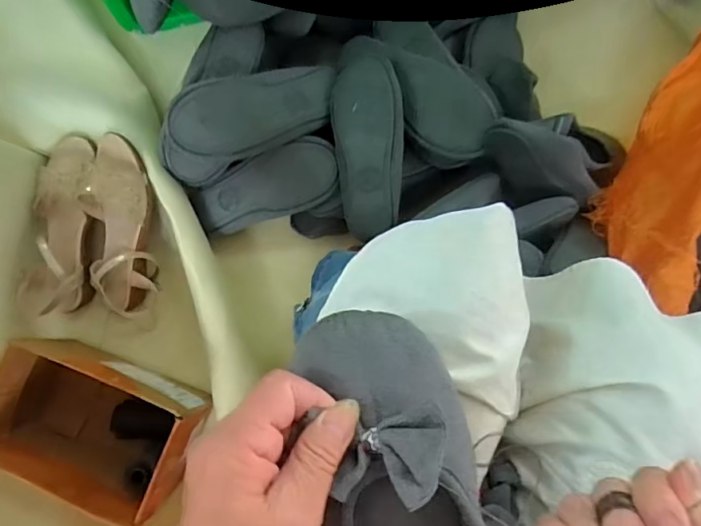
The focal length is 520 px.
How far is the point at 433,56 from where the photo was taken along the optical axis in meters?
0.706

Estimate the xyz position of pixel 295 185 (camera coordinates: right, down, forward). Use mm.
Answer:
(-76, -106, 711)

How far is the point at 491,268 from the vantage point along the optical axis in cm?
32.3

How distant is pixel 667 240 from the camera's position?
1.972 feet

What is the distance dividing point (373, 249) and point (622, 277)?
0.194 metres

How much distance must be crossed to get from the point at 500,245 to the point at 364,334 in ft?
0.396

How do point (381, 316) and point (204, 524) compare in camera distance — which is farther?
point (381, 316)

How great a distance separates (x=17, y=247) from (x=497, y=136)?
65.4 cm

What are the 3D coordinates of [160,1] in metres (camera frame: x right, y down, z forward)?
(-0.224, -0.308, 0.607)

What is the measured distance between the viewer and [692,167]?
646mm

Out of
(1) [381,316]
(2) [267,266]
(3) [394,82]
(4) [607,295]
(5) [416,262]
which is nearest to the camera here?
(1) [381,316]

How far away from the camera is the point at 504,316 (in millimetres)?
326

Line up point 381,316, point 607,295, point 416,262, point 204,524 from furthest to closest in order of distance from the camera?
1. point 607,295
2. point 416,262
3. point 381,316
4. point 204,524

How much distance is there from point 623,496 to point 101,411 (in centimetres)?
69.8

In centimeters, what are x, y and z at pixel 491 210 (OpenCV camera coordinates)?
(9.0, -3.4, 33.2)

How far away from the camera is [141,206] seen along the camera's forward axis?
0.697 meters

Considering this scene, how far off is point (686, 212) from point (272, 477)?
0.597 m

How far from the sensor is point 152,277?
0.754 m

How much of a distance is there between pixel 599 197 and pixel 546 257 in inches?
5.14

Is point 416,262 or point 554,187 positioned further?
point 554,187

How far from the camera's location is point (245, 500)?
21.6cm

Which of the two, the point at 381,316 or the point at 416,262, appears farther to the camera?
the point at 416,262

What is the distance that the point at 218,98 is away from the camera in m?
0.655
